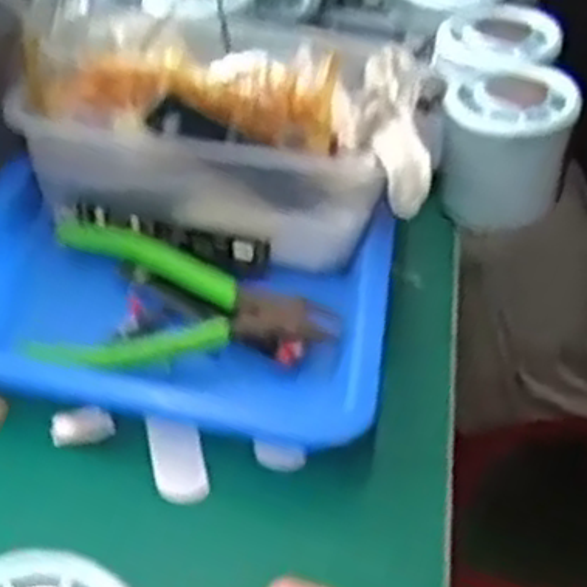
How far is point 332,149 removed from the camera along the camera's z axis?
44.1cm

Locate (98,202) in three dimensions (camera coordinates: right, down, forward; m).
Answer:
(-0.084, -0.039, 0.445)

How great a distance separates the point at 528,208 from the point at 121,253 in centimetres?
18.8

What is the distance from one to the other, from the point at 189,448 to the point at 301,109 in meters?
0.144

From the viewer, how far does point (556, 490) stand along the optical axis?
1221 millimetres

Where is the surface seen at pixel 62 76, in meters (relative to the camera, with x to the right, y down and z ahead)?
(-0.095, -0.089, 0.429)

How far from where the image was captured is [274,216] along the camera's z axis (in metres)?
0.445

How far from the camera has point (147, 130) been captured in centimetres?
41.4

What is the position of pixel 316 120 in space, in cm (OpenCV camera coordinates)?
(0.8, -6.9, 43.1)

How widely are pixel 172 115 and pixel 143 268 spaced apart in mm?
68

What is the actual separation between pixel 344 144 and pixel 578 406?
0.396 meters

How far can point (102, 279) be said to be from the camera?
17.30 inches

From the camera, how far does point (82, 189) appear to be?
0.440m

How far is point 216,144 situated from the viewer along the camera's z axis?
0.417 meters

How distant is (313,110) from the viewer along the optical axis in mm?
428

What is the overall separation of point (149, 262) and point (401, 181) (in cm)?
10.8

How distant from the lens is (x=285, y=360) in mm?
411
